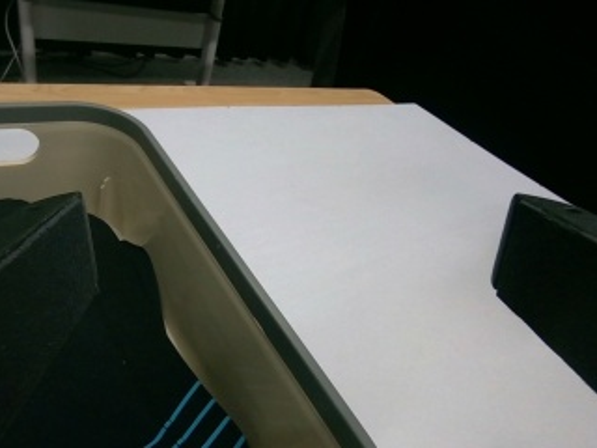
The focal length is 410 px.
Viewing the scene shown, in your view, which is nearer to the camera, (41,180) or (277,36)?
(41,180)

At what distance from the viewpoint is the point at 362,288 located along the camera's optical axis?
0.332 meters

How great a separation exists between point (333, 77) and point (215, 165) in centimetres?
136.1

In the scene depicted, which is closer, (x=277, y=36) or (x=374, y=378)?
(x=374, y=378)

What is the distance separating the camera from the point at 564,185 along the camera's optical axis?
2.653 feet

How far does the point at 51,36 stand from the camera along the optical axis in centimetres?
146.0

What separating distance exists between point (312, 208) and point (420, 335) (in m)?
0.153

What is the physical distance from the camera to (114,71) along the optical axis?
1.971 meters

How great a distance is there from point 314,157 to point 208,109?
0.477 feet

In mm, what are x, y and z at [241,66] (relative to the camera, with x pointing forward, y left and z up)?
(2610, 373, 1026)

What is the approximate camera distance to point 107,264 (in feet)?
0.804

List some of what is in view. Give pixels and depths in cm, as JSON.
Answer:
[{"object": "garment", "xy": [122, 372], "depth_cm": 20.1}]

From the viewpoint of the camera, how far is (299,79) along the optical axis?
8.994 feet

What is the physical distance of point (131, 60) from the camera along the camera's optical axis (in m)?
2.138

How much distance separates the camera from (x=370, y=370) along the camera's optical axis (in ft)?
0.893

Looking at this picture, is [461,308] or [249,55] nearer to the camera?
[461,308]

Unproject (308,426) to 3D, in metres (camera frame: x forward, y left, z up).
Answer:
(0.152, -0.004, -0.076)

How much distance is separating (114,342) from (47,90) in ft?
1.196
